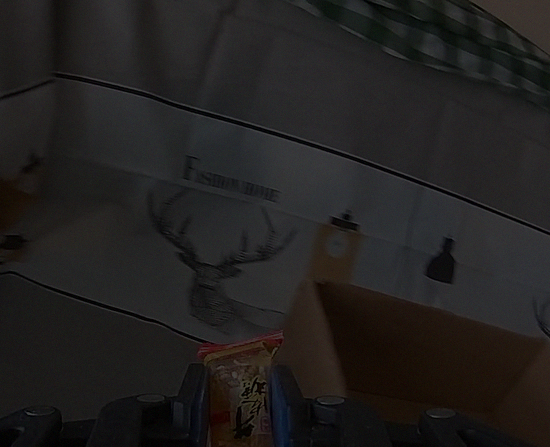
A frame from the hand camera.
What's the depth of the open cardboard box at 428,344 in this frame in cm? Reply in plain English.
Roughly 43.4 centimeters.
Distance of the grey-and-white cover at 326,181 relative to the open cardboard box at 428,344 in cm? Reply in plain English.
roughly 27.1 centimeters
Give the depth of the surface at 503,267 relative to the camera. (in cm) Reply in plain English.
72.3 centimeters or so.
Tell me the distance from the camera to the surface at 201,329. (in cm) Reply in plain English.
Depth: 48.3 centimeters.
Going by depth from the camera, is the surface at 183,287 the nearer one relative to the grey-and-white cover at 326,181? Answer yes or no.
yes
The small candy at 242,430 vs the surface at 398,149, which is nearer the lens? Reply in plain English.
The small candy at 242,430, by the look of it.
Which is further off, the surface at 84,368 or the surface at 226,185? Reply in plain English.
It would be the surface at 226,185.
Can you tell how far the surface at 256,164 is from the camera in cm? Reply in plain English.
About 61.7 centimeters.
